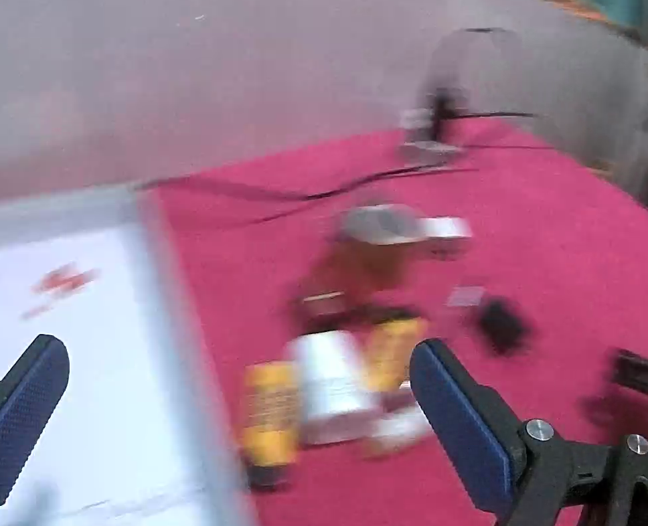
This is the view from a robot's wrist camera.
I want to know how far pixel (156, 4) is from the camera. (in cm) Reply in plain English.
Estimated at 29.2cm.
How far into the scene is pixel (204, 367), counting from the camera? (in cm) Reply in plain English.
Looks like 24.8cm.
Determine whether pixel (292, 23) is located at a distance greater than 70cm from the camera.
no
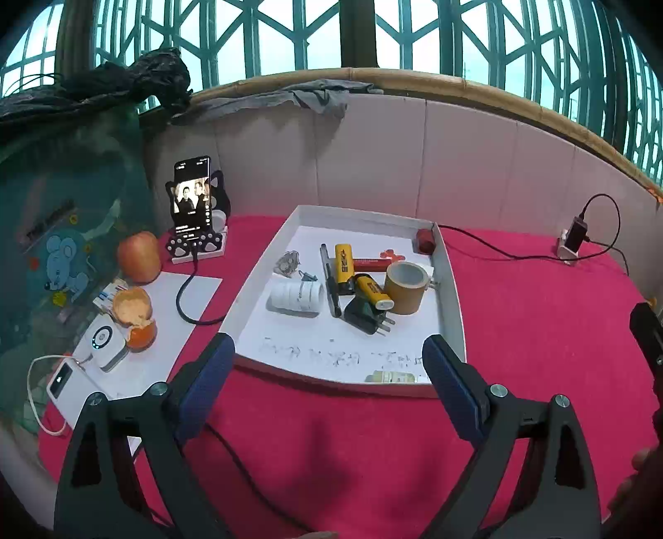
I want to know how far pixel (401, 409) is from the camera. (in cm) Reply in plain English.
Estimated at 21.4cm.
How far into the scene is pixel (282, 246), counting from the camera? (in cm) Reply in plain English.
Looks like 39.9cm.
Determine whether pixel (373, 169) is located at a distance greater than 84cm from the camera.
no
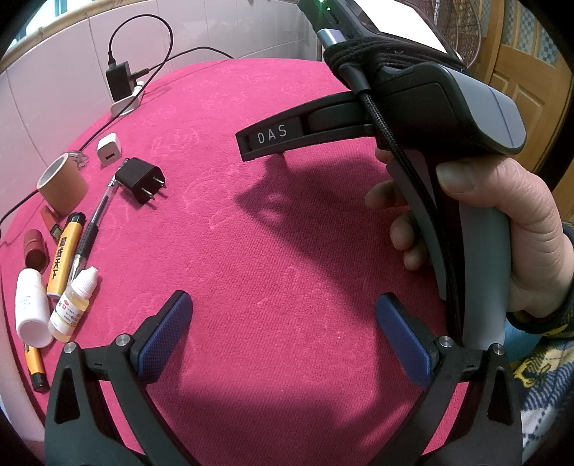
I want to know how far pixel (335, 348) is from the camera. (in cm) Reply in plain English.
Estimated at 10.0cm.
How far into the scene is pixel (226, 156), counting from the camera? (in cm) Reply in plain English.
Looks like 18.2cm.
Determine whether pixel (191, 384) is located at a distance greater than 18cm from the camera.
no
